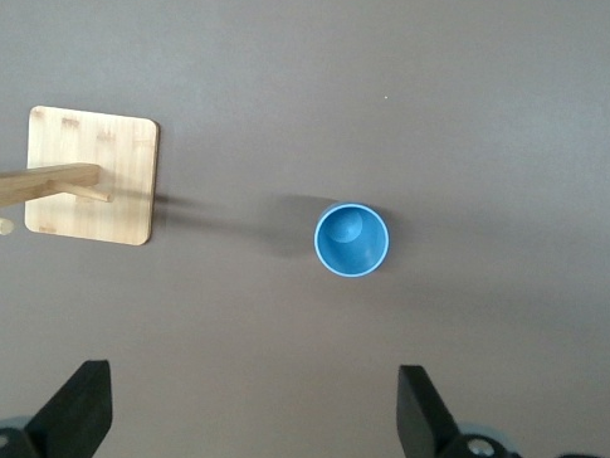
the depth at pixel column 571, row 63?
[A] 59.2 cm
[B] 105.3 cm
[C] 33.3 cm
[D] 18.7 cm
Answer:
A
please estimate depth for pixel column 504, row 71
[A] 39.3 cm
[B] 59.2 cm
[C] 89.4 cm
Answer:
B
Depth of pixel column 161, row 388 from the viewer?
[A] 110.2 cm
[B] 66.3 cm
Answer:
B
What depth does the camera see pixel column 105, row 110 at?
[A] 34.4 cm
[B] 19.9 cm
[C] 59.5 cm
[D] 11.5 cm
Answer:
C
is pixel column 315, row 297 closer than 150 cm to the camera
[A] Yes
[B] No
Answer:
A
What's the distance to pixel column 401, row 77 from the camera position?
[A] 29.5 cm
[B] 41.8 cm
[C] 59.2 cm
Answer:
C
